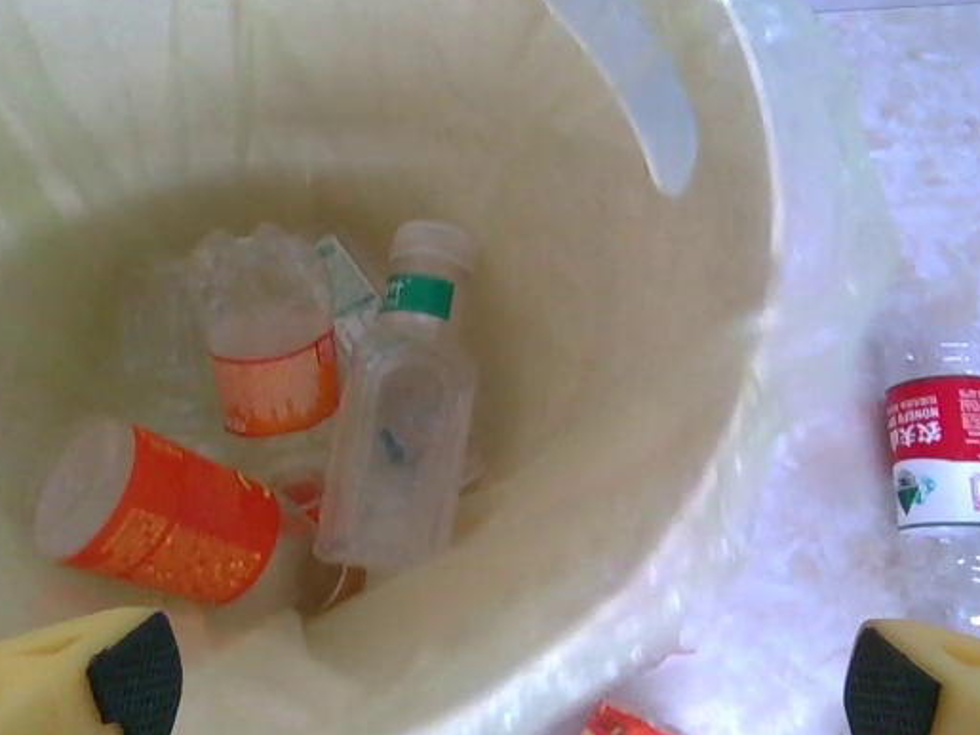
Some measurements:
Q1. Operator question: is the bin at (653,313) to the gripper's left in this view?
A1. no

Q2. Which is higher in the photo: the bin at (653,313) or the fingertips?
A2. the bin at (653,313)

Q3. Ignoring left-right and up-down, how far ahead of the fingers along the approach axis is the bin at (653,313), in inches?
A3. around 5.7 inches

